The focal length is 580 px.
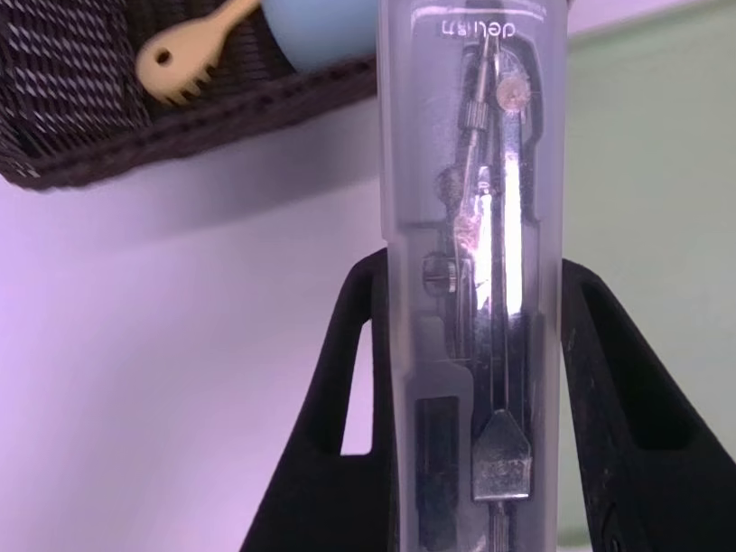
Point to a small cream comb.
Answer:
[193,48]

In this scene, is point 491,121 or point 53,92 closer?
point 491,121

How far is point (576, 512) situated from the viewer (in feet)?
0.998

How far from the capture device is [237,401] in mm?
371

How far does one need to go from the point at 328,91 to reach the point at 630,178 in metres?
0.166

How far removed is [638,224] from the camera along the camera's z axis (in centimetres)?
30.0

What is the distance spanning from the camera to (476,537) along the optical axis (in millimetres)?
147

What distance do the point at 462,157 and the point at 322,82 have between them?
0.439ft

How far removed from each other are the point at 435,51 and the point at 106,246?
0.331 metres

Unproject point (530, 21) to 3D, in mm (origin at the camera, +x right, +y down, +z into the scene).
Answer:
(40, -62, 141)

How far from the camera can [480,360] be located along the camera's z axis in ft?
0.470

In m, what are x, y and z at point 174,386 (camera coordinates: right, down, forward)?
(-0.122, 0.071, 0.386)

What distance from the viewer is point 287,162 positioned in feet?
1.218

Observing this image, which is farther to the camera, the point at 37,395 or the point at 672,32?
the point at 37,395

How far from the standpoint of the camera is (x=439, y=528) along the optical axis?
5.78 inches

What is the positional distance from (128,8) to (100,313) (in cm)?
19.9

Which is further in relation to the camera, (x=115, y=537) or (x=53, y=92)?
(x=115, y=537)

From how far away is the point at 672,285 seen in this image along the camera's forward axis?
29.2cm
